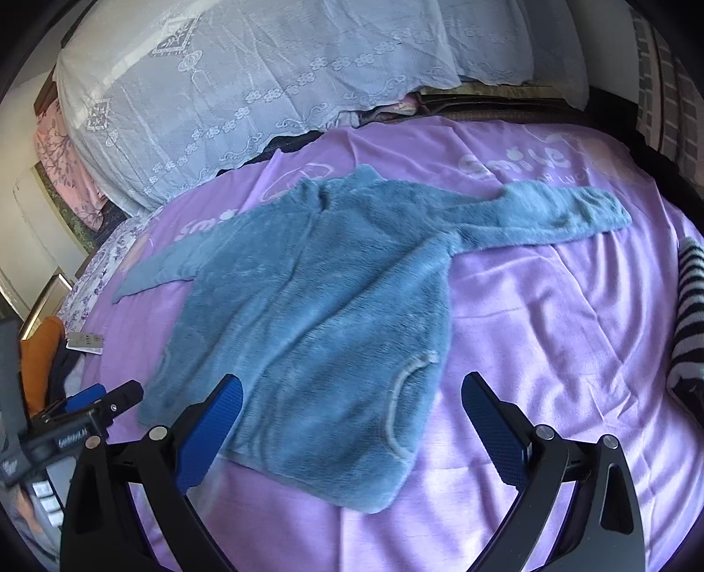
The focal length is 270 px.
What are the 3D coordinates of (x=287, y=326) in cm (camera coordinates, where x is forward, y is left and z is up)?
(22.8, 5.6, -2.2)

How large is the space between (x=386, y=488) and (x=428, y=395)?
6.9 cm

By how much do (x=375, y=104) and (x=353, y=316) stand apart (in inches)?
25.11

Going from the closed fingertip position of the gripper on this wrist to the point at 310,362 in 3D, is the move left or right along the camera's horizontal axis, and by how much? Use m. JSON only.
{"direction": "left", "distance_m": 0.034}

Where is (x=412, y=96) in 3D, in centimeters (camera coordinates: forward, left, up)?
(56.5, -16.0, 54.3)

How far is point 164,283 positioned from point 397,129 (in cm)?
56.7

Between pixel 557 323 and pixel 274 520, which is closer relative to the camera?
pixel 274 520

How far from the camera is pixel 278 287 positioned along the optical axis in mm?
290

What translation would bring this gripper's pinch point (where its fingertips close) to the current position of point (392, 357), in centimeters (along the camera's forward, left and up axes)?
(6.7, -2.8, -0.6)

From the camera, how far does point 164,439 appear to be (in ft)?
0.194

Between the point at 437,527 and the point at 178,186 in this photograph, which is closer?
the point at 437,527

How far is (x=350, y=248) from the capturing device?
29.8 centimetres

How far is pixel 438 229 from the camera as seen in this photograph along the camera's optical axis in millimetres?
277

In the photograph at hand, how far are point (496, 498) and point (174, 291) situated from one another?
0.477m

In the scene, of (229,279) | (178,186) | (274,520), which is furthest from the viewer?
(178,186)

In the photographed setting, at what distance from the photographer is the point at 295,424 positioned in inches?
7.00

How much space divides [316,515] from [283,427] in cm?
6.9

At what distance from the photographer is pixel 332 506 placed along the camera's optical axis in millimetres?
143

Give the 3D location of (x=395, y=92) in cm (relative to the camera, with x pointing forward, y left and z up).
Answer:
(54.4, -11.0, 53.5)

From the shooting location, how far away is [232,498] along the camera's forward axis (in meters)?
0.160

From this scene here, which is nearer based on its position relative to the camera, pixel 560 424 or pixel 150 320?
pixel 560 424

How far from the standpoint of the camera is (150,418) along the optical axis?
8.68 inches

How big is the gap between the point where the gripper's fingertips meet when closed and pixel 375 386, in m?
0.062

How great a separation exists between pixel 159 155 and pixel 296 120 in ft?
1.689

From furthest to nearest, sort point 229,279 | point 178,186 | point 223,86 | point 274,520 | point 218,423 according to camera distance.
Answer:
1. point 178,186
2. point 223,86
3. point 229,279
4. point 274,520
5. point 218,423

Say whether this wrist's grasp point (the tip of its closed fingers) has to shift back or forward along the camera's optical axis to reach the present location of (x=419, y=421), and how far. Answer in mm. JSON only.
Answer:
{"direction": "forward", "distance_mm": 34}

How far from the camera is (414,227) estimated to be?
29.4 cm
